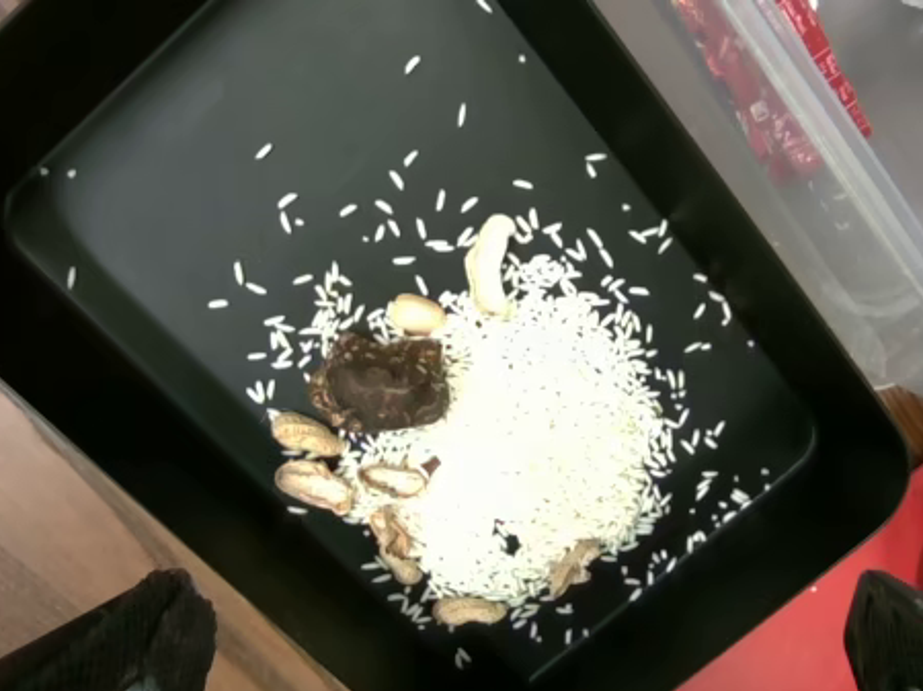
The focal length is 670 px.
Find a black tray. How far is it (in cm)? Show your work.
Pixel: (257, 70)
Edges: (193, 545), (626, 61)
Size in the image = √((626 - 193)² + (545 - 61)²) = 649 px
Actual size ≈ 18.8 cm
Depth = focal length × actual size / size in the image = 670 × 18.8 / 649 = 19.4 cm
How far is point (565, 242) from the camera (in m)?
0.223
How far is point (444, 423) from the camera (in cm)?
23.0
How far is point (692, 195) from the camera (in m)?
0.203
